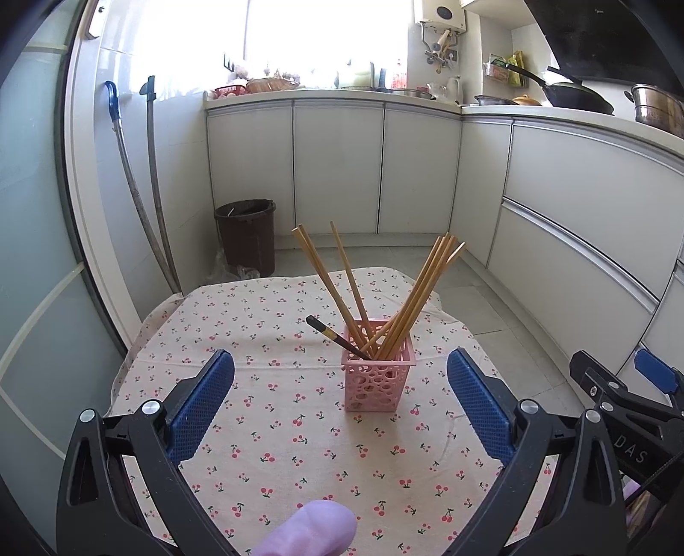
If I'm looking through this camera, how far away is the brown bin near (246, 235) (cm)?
95 centimetres
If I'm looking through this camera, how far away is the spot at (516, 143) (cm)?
72 centimetres
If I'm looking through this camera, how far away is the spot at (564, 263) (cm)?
59 centimetres
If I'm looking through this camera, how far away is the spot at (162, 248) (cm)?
66 centimetres
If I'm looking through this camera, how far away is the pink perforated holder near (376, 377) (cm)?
27 centimetres
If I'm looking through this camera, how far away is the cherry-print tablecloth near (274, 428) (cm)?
29 centimetres
